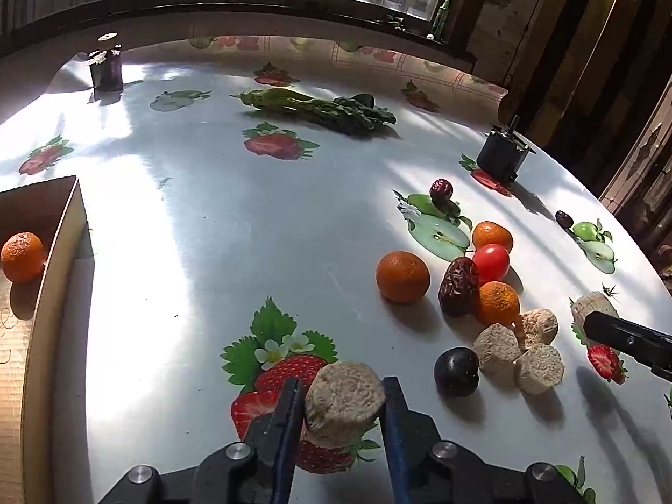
Measure the width of the wrinkled red date from the image. 22 millimeters
What is the distance between the camera and the wrinkled red date? 190 millimeters
